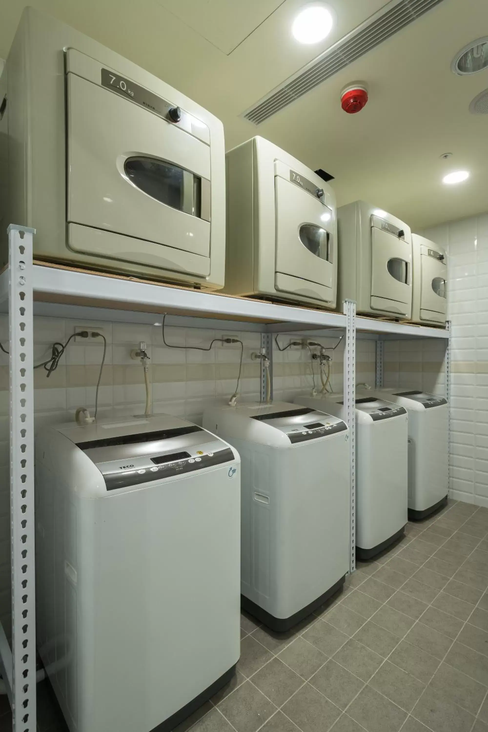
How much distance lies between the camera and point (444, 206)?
254cm

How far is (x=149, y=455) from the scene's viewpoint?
3.36 feet

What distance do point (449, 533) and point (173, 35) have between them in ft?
9.57

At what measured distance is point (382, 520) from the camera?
1.99 metres

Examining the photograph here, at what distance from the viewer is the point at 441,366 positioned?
295 cm

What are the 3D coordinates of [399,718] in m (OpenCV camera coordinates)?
(0.48, 1.10, 1.10)

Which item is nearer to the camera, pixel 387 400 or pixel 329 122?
pixel 329 122

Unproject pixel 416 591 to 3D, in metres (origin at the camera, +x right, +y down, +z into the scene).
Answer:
(0.84, 1.10, 1.73)

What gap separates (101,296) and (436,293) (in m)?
2.51

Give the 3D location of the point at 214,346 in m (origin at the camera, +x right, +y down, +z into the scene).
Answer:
(-0.16, -0.10, 1.91)

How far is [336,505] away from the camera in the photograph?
1.60m

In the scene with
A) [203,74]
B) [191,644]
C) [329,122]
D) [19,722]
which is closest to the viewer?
[19,722]

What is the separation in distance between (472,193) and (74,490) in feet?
9.24

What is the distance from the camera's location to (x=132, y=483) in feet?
3.00

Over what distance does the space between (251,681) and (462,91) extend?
7.72 feet

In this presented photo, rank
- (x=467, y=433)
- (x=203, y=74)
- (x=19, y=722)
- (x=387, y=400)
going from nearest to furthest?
(x=19, y=722) → (x=203, y=74) → (x=387, y=400) → (x=467, y=433)

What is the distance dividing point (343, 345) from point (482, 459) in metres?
1.41

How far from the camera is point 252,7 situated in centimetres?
106

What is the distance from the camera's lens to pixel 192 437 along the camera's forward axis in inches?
47.4

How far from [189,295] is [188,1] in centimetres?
86

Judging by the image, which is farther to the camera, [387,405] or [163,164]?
[387,405]

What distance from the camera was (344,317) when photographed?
174cm
